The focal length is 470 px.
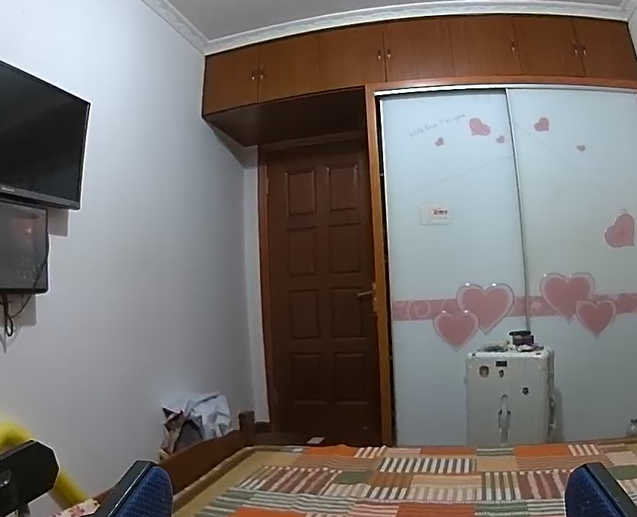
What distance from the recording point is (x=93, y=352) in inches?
66.55

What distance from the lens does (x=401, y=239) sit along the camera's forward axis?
2360 mm

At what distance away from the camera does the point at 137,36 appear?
2072 mm

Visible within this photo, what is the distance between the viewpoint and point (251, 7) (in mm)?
2413

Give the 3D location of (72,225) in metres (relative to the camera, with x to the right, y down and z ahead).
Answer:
(-0.962, -0.164, 1.657)

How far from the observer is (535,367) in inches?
67.49

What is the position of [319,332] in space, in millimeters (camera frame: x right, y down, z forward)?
(3, 480, 3019)

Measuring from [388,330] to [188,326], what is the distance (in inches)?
41.65

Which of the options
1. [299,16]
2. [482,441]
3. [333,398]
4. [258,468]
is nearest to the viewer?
[258,468]

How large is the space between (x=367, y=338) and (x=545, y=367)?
135.4 centimetres

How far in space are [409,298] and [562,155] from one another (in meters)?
1.102

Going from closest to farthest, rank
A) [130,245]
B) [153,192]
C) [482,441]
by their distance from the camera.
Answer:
[482,441]
[130,245]
[153,192]

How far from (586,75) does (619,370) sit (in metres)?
1.594

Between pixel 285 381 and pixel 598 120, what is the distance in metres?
2.518

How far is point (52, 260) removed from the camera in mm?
1531

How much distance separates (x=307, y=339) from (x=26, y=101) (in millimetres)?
2250

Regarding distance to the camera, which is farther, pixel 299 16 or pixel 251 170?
pixel 251 170

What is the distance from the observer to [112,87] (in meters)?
1.909

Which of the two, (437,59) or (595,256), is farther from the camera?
(437,59)

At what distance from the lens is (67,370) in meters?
1.533

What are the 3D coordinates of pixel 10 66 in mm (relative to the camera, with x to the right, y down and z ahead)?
(-1034, -689, 1227)

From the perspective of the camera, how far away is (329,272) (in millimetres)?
3038

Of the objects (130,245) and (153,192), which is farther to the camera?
(153,192)
